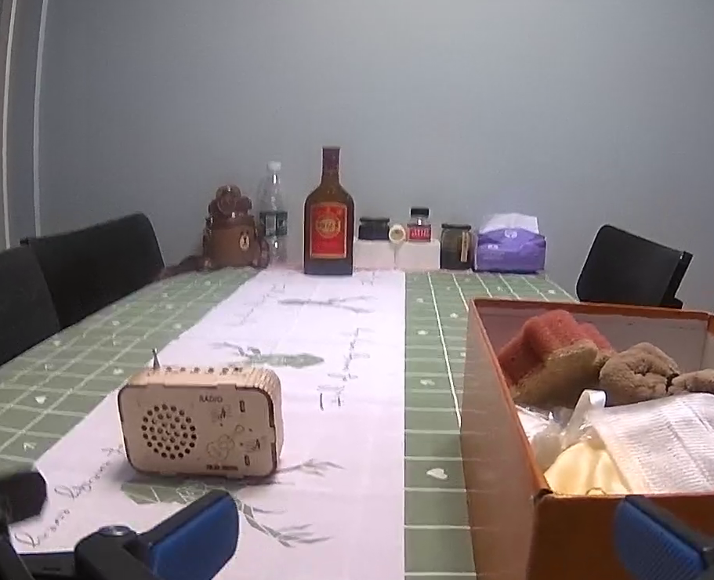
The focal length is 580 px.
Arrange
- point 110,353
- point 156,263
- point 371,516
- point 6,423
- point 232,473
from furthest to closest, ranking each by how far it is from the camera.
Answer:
point 156,263 → point 110,353 → point 6,423 → point 232,473 → point 371,516

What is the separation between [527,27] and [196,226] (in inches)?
34.60

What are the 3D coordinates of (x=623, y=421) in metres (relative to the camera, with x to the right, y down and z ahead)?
(0.144, 0.070, 0.291)

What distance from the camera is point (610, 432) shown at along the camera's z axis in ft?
0.941

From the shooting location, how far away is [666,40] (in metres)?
1.174

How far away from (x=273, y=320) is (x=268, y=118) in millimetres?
628

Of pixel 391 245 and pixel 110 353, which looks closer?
pixel 110 353

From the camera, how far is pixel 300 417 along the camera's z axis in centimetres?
50.6

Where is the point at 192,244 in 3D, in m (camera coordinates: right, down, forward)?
(-0.387, -0.112, 1.347)

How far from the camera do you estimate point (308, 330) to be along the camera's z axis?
0.783 metres

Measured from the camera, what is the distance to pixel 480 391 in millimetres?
342

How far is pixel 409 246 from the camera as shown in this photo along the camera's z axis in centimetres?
122.9

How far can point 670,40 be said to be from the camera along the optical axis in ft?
3.843

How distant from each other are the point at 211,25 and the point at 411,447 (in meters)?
1.164

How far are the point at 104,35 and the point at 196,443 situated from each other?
1264 mm

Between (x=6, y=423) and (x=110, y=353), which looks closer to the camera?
(x=6, y=423)

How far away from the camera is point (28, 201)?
136.2 cm

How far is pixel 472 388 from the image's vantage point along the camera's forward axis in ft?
1.267

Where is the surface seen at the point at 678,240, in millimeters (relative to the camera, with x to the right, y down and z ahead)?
(762, -137, 1260)

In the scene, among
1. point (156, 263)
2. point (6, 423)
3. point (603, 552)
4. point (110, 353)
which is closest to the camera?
point (603, 552)

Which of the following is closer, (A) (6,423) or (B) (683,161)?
(A) (6,423)

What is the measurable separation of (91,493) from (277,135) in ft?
3.408

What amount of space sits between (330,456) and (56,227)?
4.059 feet
